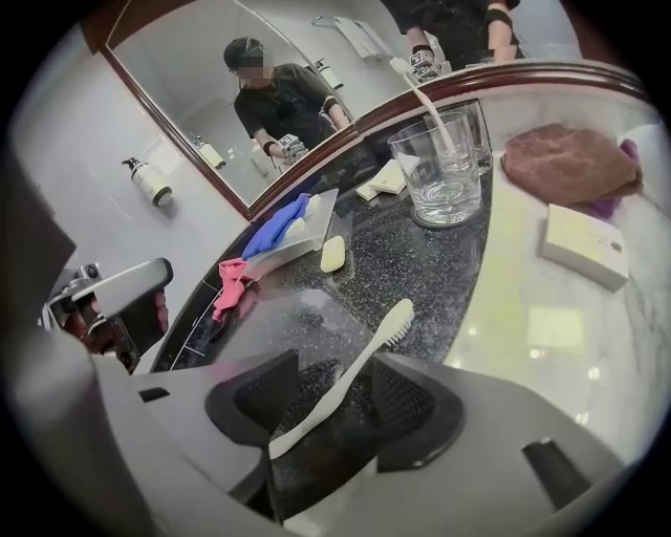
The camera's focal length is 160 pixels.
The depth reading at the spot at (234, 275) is 35.5 centimetres.
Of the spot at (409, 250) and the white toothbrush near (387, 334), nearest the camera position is the white toothbrush near (387, 334).
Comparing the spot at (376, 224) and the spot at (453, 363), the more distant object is the spot at (376, 224).
